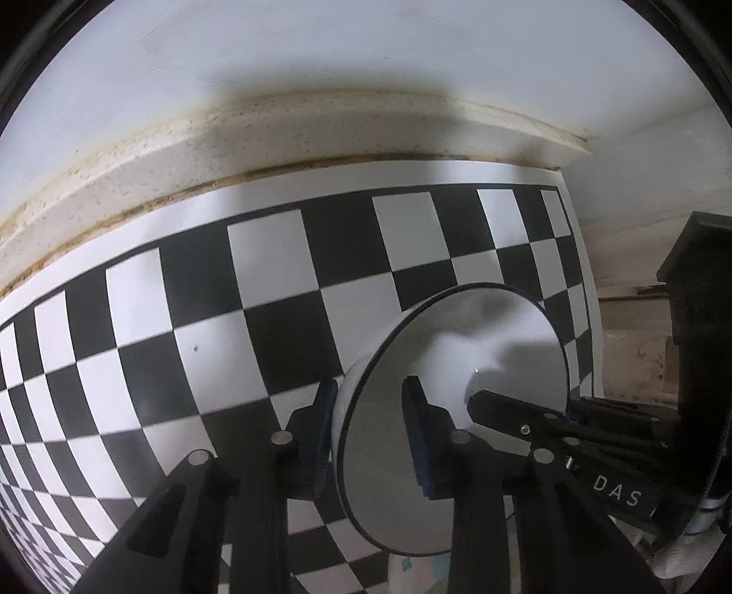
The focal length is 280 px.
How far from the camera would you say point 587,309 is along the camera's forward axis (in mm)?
189

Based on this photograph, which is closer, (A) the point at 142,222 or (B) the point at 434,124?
(A) the point at 142,222

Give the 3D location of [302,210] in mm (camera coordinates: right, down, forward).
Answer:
(-29, -44, 120)

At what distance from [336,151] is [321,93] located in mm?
35

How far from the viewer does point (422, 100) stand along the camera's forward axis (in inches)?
4.22

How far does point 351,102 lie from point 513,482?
155mm

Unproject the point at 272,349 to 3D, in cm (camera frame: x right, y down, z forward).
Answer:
(-4.0, 1.8, 11.4)

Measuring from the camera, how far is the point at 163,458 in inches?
3.70

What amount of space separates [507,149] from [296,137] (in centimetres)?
13.7

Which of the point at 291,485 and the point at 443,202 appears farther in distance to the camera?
the point at 443,202

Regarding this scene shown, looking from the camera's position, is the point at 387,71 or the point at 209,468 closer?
the point at 209,468

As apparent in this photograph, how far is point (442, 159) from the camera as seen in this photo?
0.15m

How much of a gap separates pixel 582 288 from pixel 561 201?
0.250 ft

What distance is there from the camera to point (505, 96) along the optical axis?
107 millimetres

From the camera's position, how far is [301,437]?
84 millimetres

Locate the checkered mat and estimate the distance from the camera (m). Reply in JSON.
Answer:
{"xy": [275, 292], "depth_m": 0.116}

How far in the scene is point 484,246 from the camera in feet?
0.50

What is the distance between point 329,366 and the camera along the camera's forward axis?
0.12m
